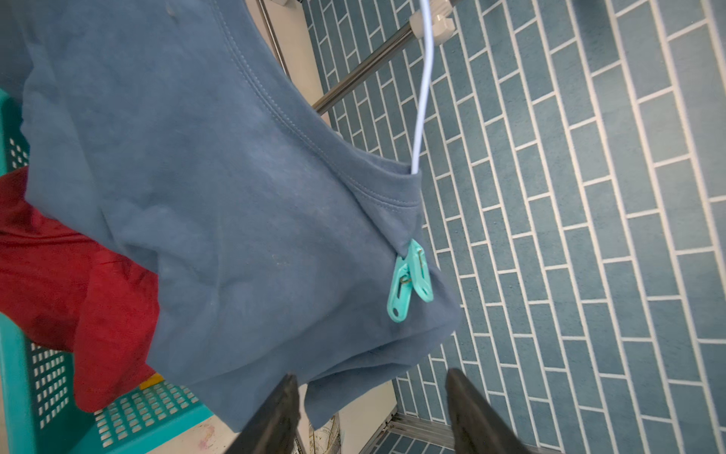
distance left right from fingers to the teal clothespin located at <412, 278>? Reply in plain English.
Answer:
Close to 0.026 metres to the right.
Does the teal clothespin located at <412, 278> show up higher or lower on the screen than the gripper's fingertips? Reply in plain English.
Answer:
The teal clothespin located at <412, 278> is higher in the shot.
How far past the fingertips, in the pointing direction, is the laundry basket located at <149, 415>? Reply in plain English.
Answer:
The laundry basket located at <149, 415>: 0.108 metres.
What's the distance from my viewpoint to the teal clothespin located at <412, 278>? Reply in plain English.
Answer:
0.152 metres from the camera.
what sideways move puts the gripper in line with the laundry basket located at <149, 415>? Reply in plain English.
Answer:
Roughly 0.247 metres to the left.
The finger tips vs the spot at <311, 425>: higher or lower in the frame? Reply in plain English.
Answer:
The finger tips are higher in the frame.
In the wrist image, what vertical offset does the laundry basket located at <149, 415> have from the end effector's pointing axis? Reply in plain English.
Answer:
Go 0.209 metres down.
